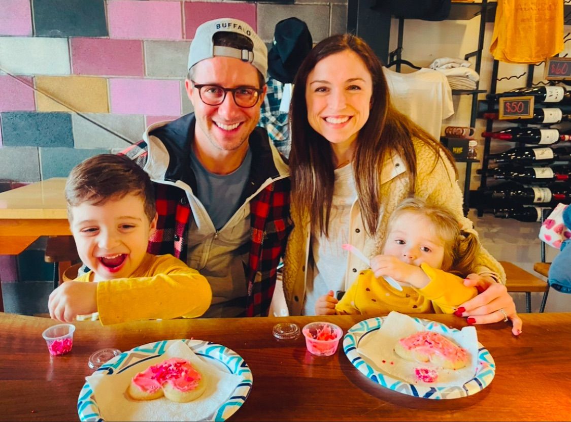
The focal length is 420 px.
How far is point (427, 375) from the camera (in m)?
0.919
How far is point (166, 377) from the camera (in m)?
0.843
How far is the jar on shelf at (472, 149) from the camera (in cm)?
317.2
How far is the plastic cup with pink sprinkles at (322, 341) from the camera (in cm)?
102.8
